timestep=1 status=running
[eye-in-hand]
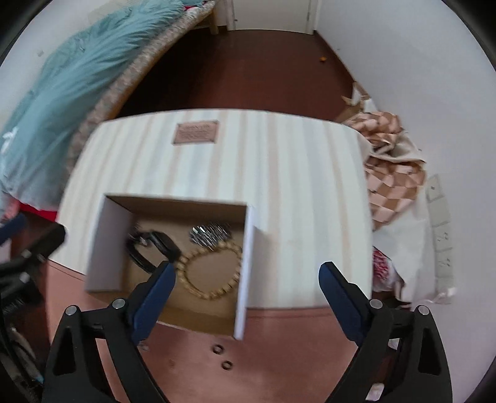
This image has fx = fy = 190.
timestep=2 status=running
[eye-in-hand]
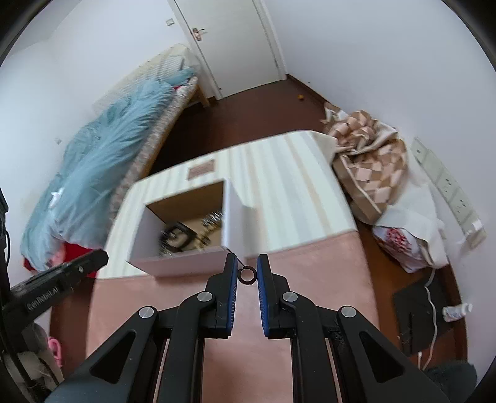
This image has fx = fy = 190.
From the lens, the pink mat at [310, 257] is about 24.6 cm away.
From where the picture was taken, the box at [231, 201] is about 26.8 cm away.
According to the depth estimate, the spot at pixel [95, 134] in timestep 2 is 139.9 cm from the camera.
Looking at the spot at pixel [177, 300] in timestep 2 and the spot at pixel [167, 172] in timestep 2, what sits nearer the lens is the spot at pixel [177, 300] in timestep 2.
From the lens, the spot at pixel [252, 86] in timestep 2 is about 203.2 cm away.
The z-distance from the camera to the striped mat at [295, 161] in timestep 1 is 26.4 cm.
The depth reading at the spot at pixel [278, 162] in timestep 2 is 37.9 cm.
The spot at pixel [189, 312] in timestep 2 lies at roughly 6.4 cm from the camera.
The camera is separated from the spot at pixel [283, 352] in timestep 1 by 18.2 cm.
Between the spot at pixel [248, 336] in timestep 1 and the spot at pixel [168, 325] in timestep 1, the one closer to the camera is the spot at pixel [168, 325] in timestep 1.
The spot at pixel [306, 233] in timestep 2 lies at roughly 27.0 cm from the camera.
